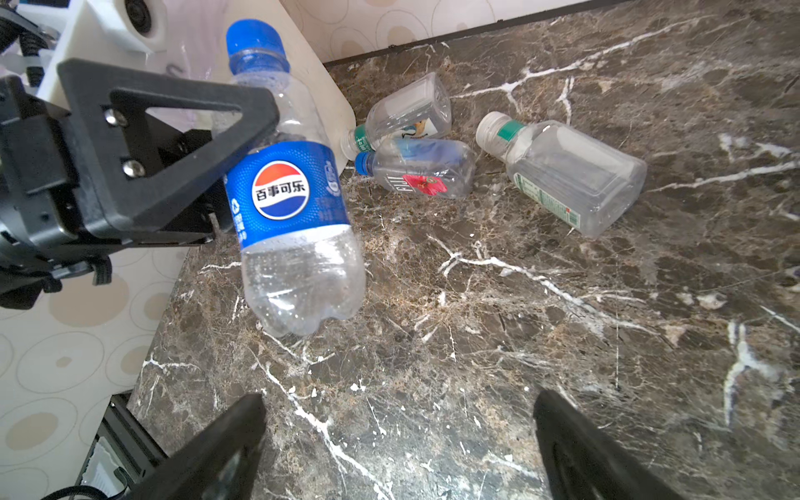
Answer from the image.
In the photo, is the Pepsi bottle at (286, 195) right or left of the FIJI bottle at (420, 171)? Answer: Left.
For the gripper to distance itself from the white-capped square bottle at (567, 173), does it need to move left or right? Answer: Left.
Does the Pepsi bottle at (286, 195) have to move farther from or closer to the camera to get to the FIJI bottle at (420, 171)? Answer: Farther.
